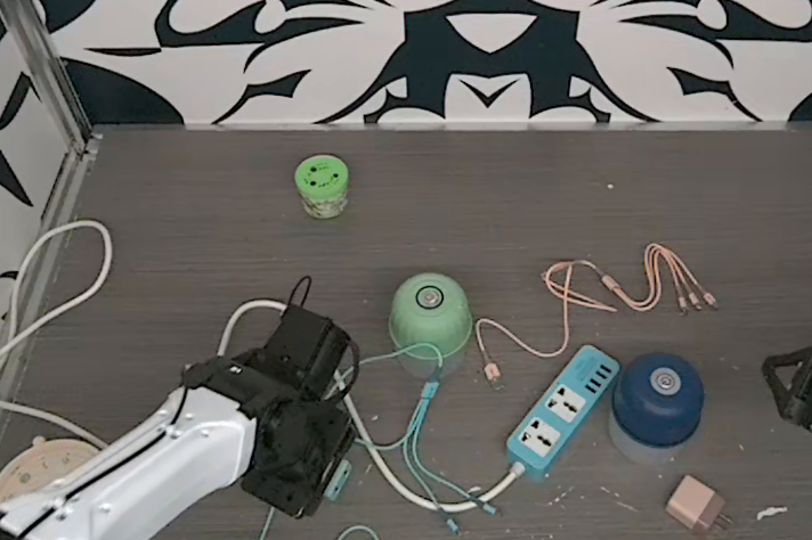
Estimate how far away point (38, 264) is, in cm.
113.1
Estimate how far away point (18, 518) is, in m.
0.464
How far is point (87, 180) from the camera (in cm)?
120.5
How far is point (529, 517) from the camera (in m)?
0.880
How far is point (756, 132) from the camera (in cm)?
124.0
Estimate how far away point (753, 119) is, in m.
1.261
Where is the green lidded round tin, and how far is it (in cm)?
(323, 182), 109.9 cm
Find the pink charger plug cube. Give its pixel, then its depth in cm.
(695, 504), 86.5 cm
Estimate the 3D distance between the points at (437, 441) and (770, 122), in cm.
70.6
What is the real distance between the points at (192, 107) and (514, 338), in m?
0.584
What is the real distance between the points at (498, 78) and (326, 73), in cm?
23.9
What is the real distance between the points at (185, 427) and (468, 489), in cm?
39.9
